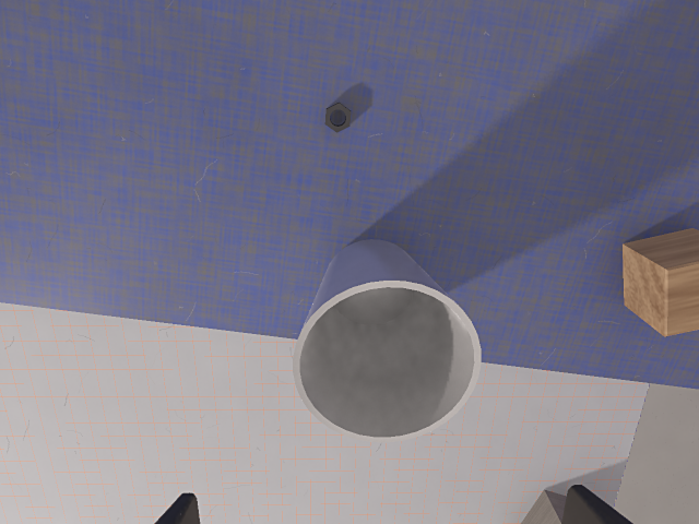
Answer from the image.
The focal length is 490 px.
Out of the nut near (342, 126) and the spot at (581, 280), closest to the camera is the nut near (342, 126).
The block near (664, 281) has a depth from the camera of 25.2 cm.
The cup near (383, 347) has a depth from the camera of 27.7 cm.
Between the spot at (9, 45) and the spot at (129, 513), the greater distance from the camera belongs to the spot at (129, 513).
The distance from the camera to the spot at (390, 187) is 27.0 cm.
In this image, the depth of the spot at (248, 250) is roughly 28.1 cm.
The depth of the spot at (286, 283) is 28.9 cm.
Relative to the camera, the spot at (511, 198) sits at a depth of 27.5 cm.
